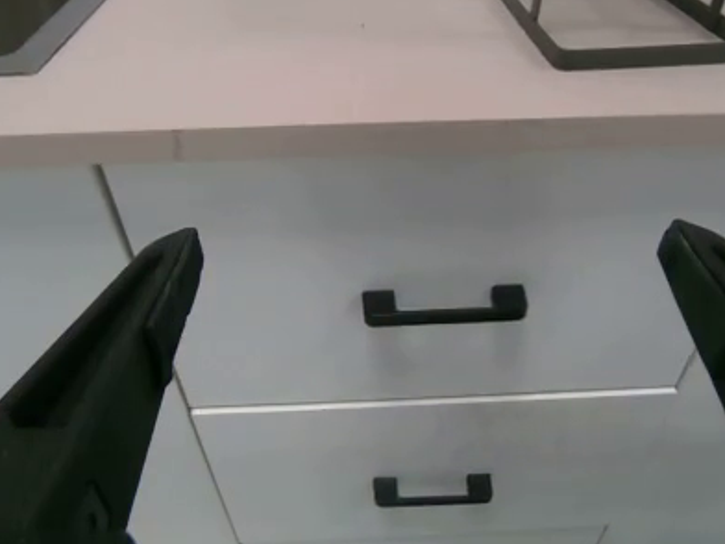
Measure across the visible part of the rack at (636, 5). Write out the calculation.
Real size: about 12.8 cm
Opposite edges: (505, 5), (724, 5)
Size in pixels = 724 - 505 = 219 px
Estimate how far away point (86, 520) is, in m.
0.077
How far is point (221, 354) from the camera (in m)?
0.393
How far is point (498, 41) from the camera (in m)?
0.339
